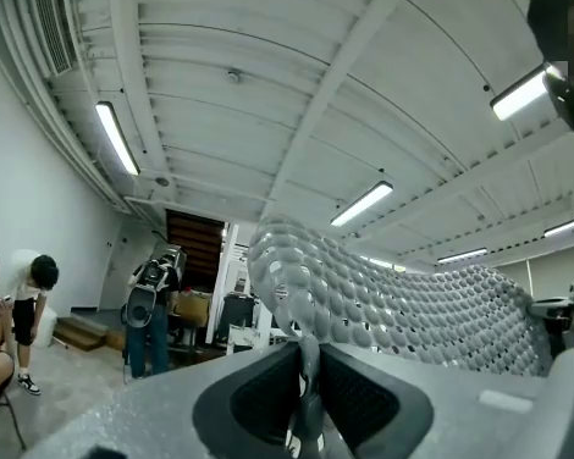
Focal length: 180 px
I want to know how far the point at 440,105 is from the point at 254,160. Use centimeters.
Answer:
I'd say 217.7 cm.
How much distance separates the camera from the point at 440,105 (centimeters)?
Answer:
The camera is 123.5 cm from the point at 440,105.
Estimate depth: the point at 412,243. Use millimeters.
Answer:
About 3827 mm.
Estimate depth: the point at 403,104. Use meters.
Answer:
Depth: 1.368 m.
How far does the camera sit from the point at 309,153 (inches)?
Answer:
Its depth is about 85.7 in.
